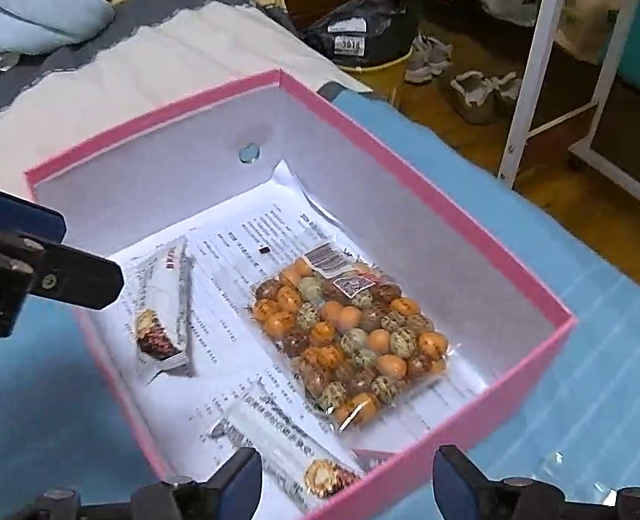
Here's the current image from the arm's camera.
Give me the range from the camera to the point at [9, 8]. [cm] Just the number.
64.4

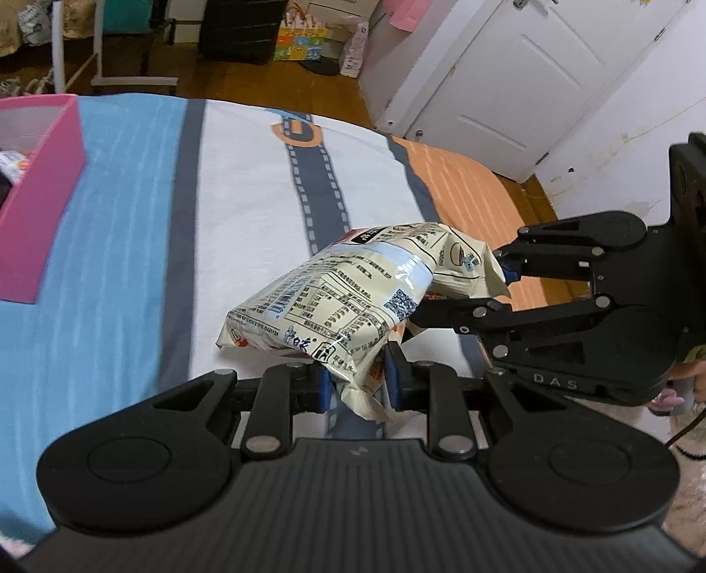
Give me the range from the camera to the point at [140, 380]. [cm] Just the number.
23.3

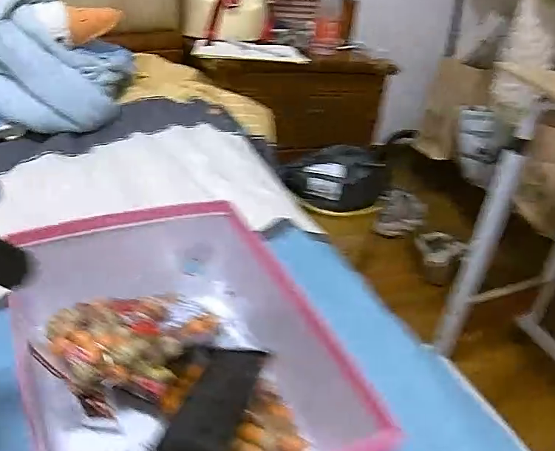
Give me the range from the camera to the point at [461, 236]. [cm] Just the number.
160.0

